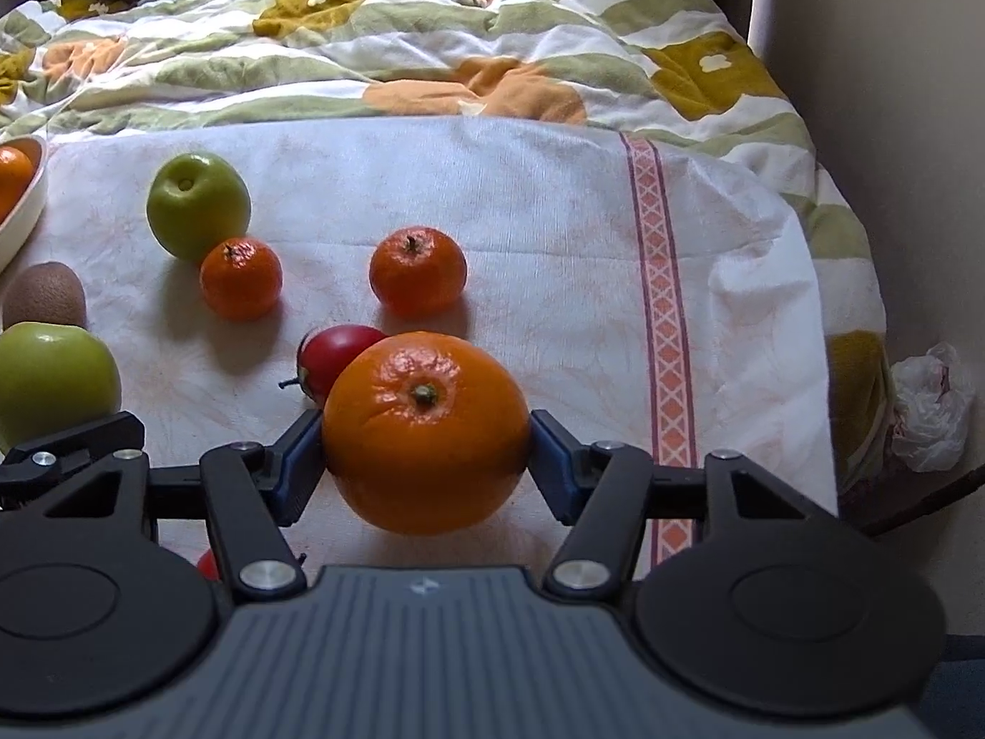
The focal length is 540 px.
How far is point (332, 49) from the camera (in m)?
0.789
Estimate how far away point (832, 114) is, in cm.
72.1
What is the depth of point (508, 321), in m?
0.220
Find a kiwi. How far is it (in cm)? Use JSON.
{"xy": [47, 291], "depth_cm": 21.7}
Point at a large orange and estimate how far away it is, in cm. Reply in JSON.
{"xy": [424, 421], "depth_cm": 11.5}
